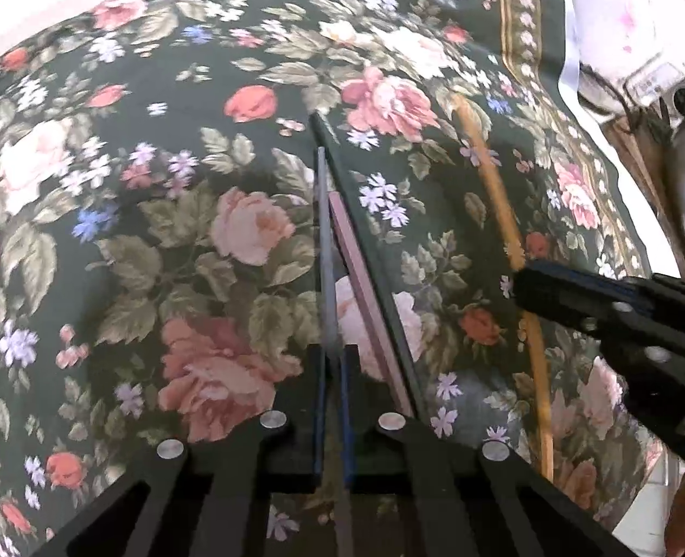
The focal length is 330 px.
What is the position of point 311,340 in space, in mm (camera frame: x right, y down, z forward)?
(-13, 25, 132)

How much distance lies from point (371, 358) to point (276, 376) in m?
0.040

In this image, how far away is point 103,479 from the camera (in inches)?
3.74

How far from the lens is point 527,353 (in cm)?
14.7

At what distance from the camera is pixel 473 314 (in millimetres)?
145

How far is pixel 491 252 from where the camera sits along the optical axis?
153 mm

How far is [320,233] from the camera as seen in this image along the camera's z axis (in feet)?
0.463

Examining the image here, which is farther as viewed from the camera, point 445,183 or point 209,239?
point 445,183

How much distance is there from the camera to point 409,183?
15.6 centimetres

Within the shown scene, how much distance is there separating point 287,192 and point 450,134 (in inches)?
4.05

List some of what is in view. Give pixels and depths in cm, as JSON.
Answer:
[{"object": "dark green chopstick", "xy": [372, 268], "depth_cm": 14.1}, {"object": "grey chopstick", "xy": [324, 247], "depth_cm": 14.0}]

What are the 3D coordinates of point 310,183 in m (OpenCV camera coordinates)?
(-0.014, -0.043, 0.147)

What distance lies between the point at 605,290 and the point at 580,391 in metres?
0.112

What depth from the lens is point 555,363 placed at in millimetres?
154

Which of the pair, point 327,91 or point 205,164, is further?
point 327,91

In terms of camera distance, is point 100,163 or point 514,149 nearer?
point 100,163

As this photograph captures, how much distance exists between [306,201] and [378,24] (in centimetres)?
16.7

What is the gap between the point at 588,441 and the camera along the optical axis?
15.4cm
